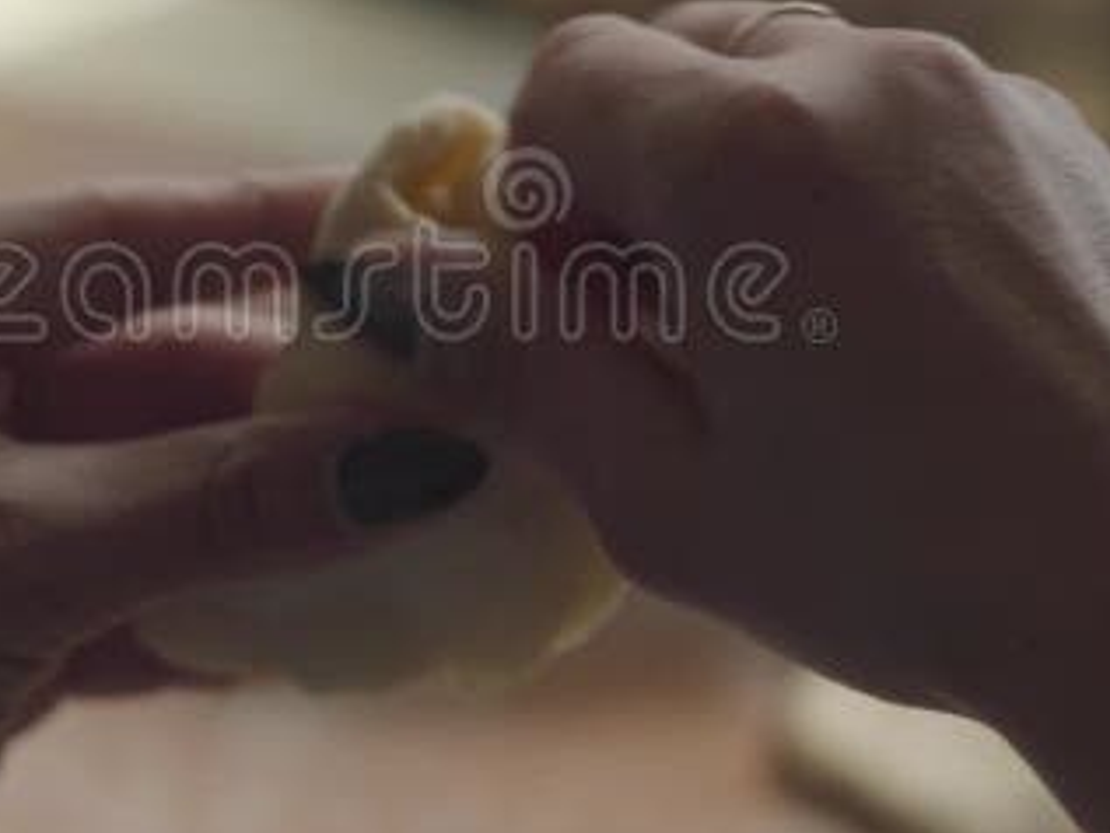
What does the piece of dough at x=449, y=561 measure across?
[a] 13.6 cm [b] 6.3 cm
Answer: b
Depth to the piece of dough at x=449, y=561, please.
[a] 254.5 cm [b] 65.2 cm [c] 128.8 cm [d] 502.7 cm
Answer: b
